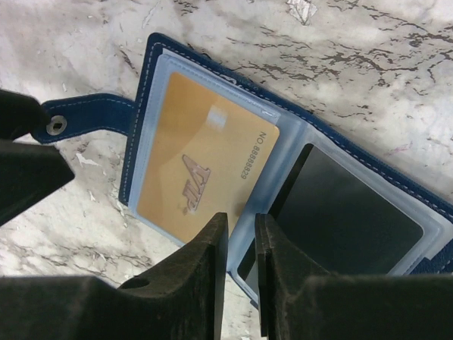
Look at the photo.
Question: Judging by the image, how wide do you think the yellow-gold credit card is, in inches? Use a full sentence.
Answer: The true width of the yellow-gold credit card is 2.1 in.

